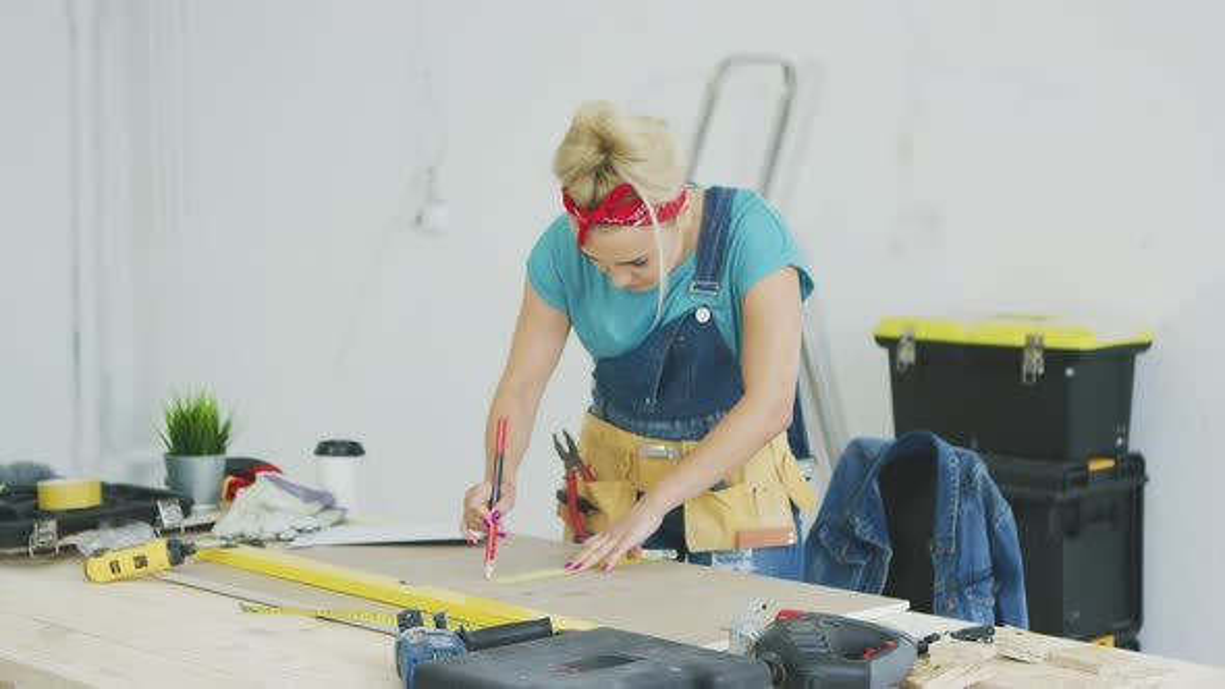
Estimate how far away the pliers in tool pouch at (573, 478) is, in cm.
533.2
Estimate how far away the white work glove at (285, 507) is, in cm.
516.0
